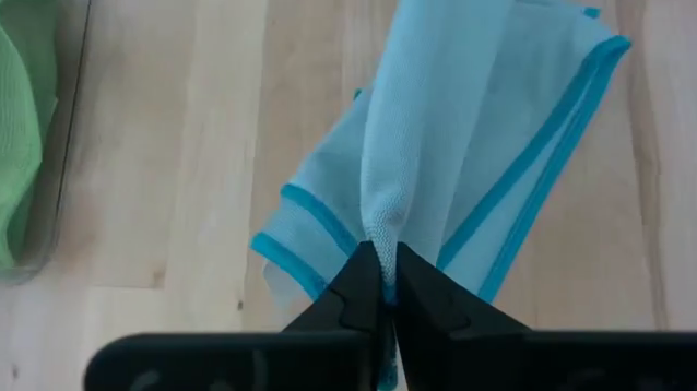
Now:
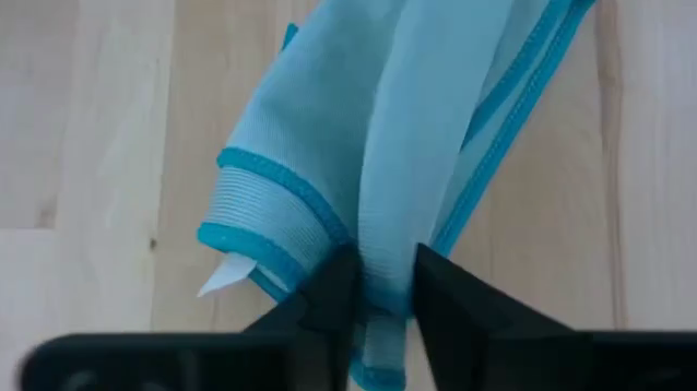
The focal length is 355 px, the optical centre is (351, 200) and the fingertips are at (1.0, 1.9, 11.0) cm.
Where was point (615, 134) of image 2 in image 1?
[655, 210]
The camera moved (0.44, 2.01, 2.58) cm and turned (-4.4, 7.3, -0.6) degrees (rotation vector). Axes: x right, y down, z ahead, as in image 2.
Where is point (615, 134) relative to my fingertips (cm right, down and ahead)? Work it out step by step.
Same point in image 1: (655, 210)
Lens distortion: small
With the camera's turn undone = (655, 210) rotated by (4.4, -7.3, 0.6) degrees = (584, 186)
Disparity in y = 186 - 134 = 52 px
Pixels from centre = 186 - 200 = -14 px
Depth = (focal length * move down - pixels from centre * move ahead) / disparity = (355 * 2.01 - (-14) * 2.58) / 52 = (713.55 - (-36.12)) / 52 = 749.67 / 52 = 14.4 cm
Right of the camera ~ 10.9 cm
Down from the camera ~ -2.7 cm
Offset = (right, down, depth) - fingertips = (10.9, -2.7, 14.4) - (1.0, 1.9, 11.0) = (9.9, -4.6, 3.4) cm
Between the fingers? no
